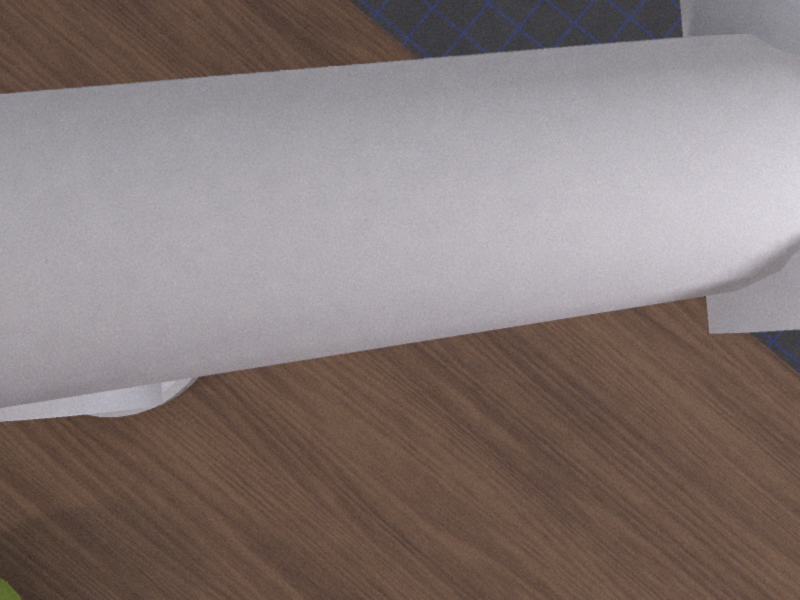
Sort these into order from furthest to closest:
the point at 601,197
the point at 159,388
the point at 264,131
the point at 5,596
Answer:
the point at 5,596 → the point at 159,388 → the point at 601,197 → the point at 264,131

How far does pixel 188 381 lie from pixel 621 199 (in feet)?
1.474

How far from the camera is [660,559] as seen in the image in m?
0.780

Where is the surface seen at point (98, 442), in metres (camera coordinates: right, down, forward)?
(-0.140, 0.066, 0.780)

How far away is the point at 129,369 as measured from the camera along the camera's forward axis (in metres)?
0.298

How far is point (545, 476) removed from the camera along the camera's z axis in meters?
0.780

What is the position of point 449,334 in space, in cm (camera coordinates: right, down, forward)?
(1.0, 0.7, 33.6)

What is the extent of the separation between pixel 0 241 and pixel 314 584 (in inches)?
20.61

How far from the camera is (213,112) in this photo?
0.299m

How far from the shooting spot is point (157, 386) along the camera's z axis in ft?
2.073

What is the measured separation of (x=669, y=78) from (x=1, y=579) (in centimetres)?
50.2

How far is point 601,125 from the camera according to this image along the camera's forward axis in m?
0.325

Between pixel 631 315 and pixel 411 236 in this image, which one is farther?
pixel 631 315

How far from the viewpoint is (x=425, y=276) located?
0.312m

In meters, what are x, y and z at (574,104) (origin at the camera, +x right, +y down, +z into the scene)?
(0.034, -0.038, 0.326)

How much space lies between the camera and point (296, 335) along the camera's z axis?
310 millimetres

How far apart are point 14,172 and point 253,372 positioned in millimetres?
503

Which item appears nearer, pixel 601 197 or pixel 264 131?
pixel 264 131

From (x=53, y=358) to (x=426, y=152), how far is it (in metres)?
0.077

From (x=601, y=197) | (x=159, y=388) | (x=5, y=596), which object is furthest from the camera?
(x=5, y=596)

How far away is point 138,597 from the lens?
78.0 centimetres

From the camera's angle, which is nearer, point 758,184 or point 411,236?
point 411,236

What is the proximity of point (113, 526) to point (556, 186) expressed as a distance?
0.505 m
